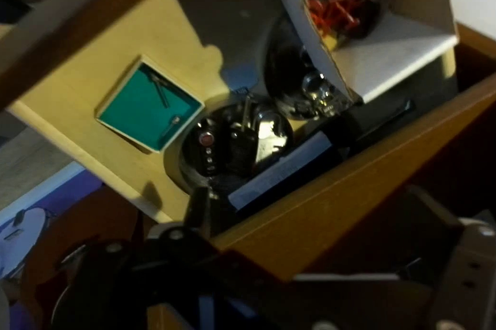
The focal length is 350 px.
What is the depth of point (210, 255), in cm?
9.8
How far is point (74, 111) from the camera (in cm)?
28.8
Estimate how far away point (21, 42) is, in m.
0.207
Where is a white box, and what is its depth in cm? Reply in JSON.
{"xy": [393, 58], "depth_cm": 26.8}
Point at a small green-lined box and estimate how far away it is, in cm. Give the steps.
Location: (149, 108)
Opposite edges: (127, 138), (171, 80)
Size in pixels = √((171 - 127)² + (138 - 80)²) = 73 px
Physical size ≈ 7.1 cm
Distance from the camera = focal length · physical size / size in pixels = 350 · 7.1 / 73 = 34.0 cm
